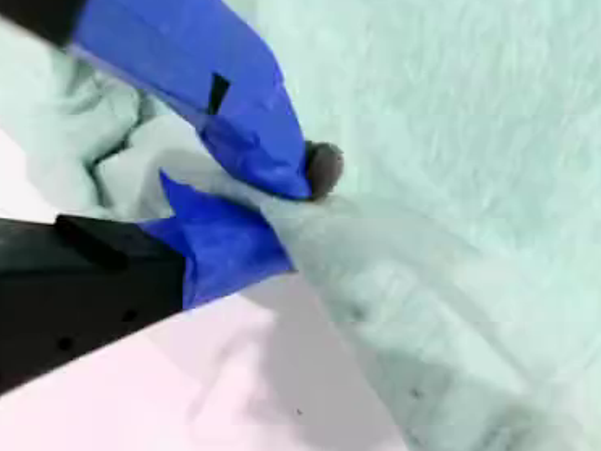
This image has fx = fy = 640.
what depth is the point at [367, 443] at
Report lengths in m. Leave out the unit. 0.130
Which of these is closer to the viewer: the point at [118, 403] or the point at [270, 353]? point at [270, 353]
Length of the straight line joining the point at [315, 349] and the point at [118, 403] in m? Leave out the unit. 0.079
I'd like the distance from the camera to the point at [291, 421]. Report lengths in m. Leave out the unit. 0.145
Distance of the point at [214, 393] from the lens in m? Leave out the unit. 0.162
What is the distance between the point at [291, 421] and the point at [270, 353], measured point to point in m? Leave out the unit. 0.017
